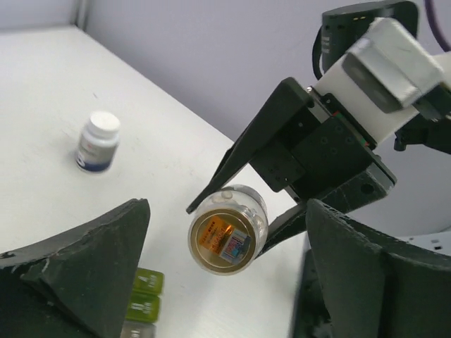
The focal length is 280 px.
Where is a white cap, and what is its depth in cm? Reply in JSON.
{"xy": [105, 122], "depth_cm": 36.6}
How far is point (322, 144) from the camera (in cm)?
19.4
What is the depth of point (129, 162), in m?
0.456
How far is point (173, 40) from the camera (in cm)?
63.7
